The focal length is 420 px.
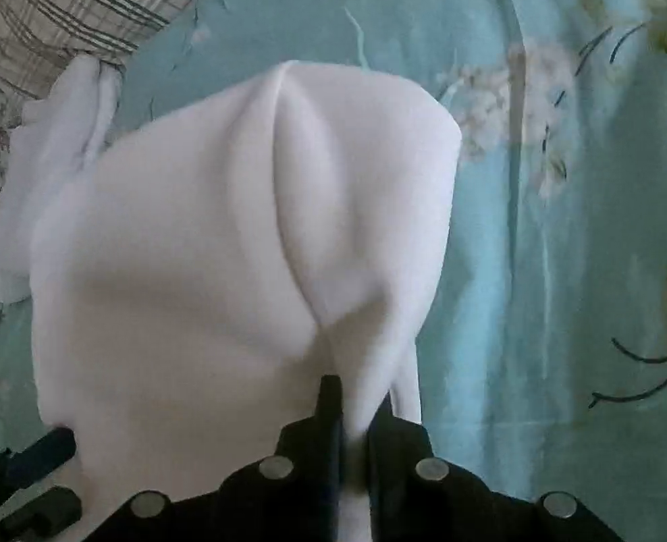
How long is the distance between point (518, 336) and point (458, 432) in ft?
0.118

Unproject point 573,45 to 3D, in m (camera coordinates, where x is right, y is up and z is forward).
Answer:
(0.103, 0.100, 0.139)

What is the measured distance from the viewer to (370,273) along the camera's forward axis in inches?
4.22

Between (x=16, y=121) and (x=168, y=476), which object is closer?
(x=168, y=476)

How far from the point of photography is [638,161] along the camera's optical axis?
0.111 m

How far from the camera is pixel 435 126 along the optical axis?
122 millimetres

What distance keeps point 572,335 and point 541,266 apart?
1.06 inches

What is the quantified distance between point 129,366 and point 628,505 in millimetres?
189

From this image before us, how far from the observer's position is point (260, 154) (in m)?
0.139

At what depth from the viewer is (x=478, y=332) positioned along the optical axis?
0.423 ft

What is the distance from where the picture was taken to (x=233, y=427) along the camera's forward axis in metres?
0.125

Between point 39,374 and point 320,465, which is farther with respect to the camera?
point 39,374

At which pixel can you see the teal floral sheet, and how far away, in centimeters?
(660, 175), 10.2 centimeters

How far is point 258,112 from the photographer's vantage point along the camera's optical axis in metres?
0.144

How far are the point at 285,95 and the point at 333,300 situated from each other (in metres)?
0.080

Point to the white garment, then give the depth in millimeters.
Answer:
(248,243), 133 millimeters

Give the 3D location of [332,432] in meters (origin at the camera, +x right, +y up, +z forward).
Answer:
(0.000, -0.036, 0.088)

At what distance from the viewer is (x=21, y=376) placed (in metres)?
0.440
